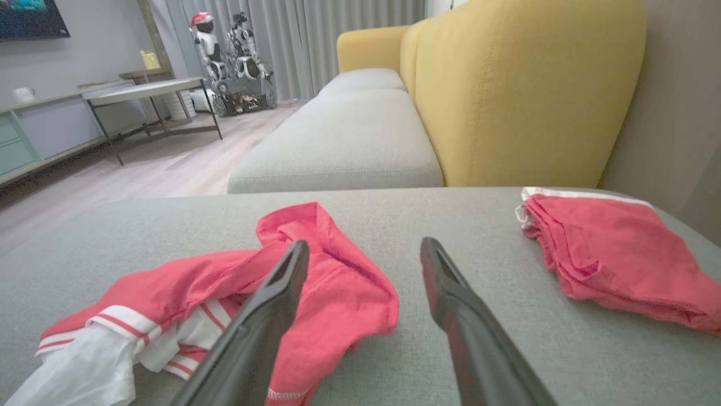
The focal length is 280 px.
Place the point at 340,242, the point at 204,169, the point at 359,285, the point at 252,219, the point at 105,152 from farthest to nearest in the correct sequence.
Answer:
the point at 105,152 → the point at 204,169 → the point at 252,219 → the point at 340,242 → the point at 359,285

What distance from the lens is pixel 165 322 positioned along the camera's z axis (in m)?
0.22

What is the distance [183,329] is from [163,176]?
1.86m

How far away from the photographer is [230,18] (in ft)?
10.71

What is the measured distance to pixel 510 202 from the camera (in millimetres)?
421

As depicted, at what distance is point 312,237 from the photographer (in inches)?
11.58

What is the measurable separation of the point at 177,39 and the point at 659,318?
4.71 metres

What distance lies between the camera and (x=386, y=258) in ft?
1.05

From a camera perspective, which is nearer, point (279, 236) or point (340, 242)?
point (340, 242)

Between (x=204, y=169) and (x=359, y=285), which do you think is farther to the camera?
(x=204, y=169)

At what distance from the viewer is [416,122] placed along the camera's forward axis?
0.96m

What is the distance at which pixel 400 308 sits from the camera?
265mm

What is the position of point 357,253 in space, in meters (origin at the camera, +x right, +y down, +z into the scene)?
(-0.003, 0.025, 0.246)

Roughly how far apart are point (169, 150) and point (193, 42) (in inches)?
86.09

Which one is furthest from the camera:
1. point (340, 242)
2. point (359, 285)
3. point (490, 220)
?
point (490, 220)

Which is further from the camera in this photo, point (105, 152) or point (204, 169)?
point (105, 152)

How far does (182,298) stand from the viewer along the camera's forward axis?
22.4 centimetres

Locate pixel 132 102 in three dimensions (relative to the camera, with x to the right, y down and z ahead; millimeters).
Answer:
(-2012, -1082, 2375)

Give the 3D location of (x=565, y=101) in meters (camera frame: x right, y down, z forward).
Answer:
(0.376, -0.228, 0.497)

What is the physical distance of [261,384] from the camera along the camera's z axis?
6.7cm

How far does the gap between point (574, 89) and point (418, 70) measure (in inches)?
38.42

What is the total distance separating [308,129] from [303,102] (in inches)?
117.32

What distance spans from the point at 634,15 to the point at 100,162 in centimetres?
298.7
